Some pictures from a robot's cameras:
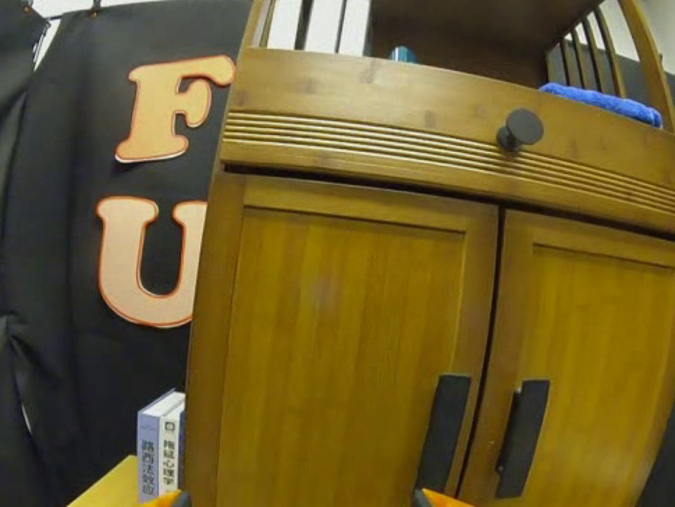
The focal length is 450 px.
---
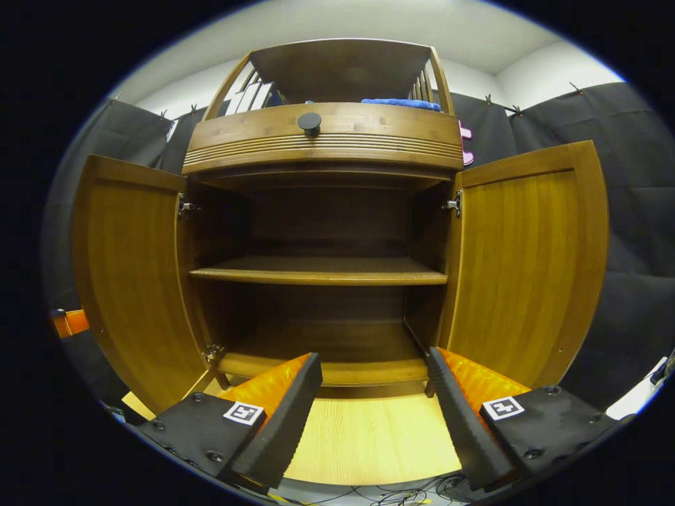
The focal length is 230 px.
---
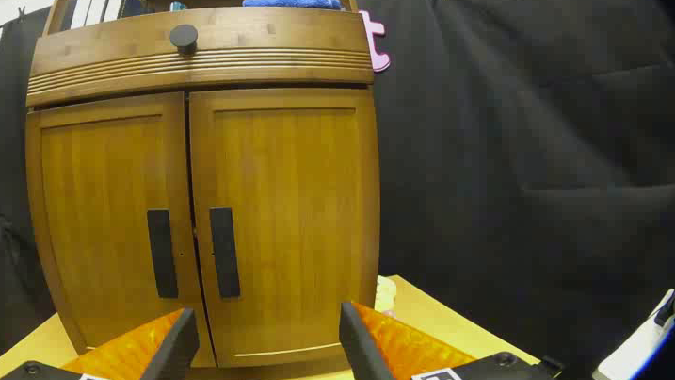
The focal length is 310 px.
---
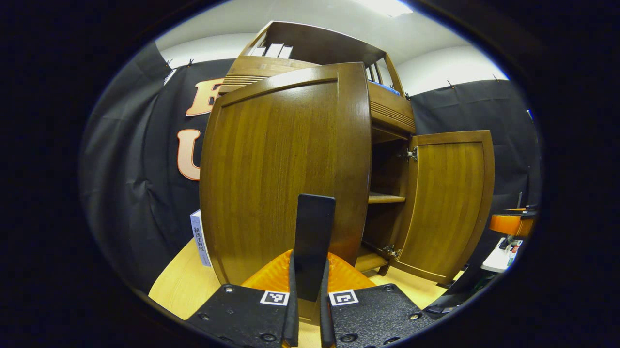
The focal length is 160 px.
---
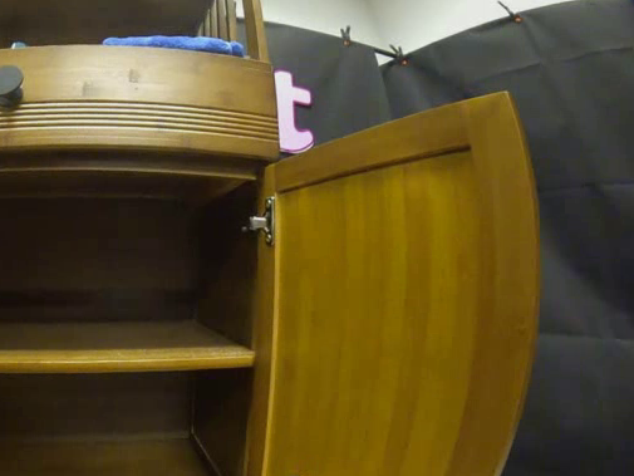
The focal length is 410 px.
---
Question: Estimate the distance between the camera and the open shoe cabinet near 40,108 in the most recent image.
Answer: 31.8 cm.

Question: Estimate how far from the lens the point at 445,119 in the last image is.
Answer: 25.1 cm.

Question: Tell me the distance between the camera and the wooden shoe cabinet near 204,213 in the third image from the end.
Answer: 39.6 cm.

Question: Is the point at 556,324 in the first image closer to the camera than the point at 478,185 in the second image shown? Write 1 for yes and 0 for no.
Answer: 0

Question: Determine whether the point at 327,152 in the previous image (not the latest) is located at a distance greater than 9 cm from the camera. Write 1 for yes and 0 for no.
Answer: 1

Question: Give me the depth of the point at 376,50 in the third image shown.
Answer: 104.1 cm.

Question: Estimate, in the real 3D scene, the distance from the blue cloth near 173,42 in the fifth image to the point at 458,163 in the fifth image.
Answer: 39.8 cm.

